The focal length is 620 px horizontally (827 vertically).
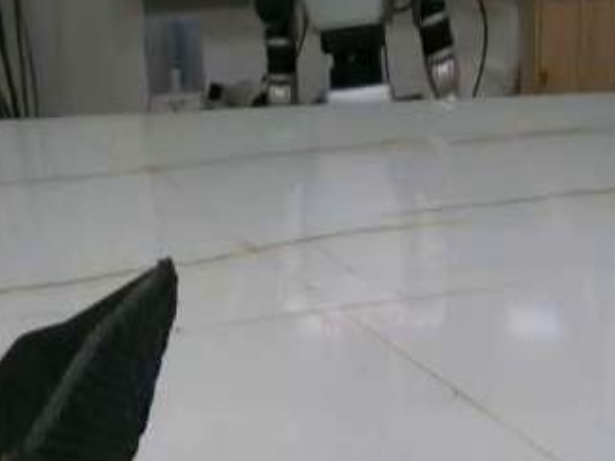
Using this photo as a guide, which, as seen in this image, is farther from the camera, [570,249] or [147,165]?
[147,165]

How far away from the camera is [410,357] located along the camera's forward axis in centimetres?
35.2

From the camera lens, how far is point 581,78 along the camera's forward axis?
2029 millimetres

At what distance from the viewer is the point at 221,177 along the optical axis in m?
0.691

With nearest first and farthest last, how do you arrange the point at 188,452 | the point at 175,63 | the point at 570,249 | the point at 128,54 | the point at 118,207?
the point at 188,452 → the point at 570,249 → the point at 118,207 → the point at 175,63 → the point at 128,54

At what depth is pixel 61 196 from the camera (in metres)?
0.698

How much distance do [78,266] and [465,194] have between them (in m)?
0.344

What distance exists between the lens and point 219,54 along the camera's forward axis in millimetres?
2619

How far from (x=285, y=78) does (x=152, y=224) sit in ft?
1.986

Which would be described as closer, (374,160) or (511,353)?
(511,353)

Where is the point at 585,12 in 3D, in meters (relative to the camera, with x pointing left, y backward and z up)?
(-0.937, -1.977, 0.552)

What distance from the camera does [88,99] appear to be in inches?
110.59

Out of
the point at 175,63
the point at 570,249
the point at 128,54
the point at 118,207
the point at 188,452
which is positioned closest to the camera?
the point at 188,452

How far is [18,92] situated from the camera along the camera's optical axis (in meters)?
2.795

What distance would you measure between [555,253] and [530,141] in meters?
0.277

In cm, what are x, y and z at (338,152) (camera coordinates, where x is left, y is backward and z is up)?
(-4.0, -73.1, 6.9)

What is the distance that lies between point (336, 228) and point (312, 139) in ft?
0.896

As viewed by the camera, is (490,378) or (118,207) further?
(118,207)

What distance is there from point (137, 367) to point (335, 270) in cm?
36.5

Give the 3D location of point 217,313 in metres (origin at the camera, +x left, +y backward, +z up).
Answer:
(0.060, -0.427, -0.043)

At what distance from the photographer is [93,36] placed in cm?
275.8

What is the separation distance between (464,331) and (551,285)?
79 mm

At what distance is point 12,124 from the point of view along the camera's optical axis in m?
1.083
